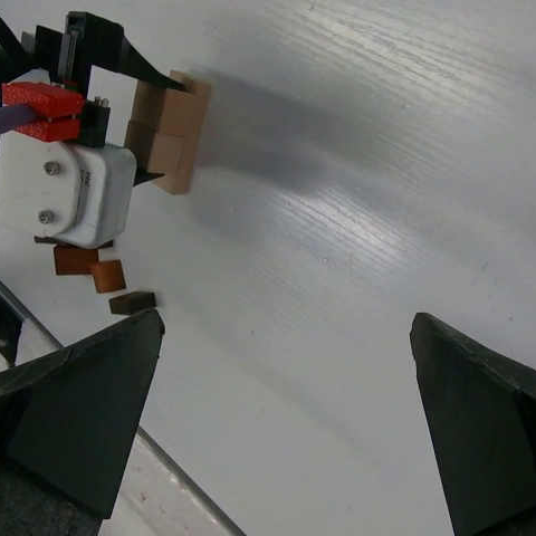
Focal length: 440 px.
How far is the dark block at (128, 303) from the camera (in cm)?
38.3
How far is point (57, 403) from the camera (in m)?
0.088
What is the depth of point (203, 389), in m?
0.400
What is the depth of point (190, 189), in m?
0.358
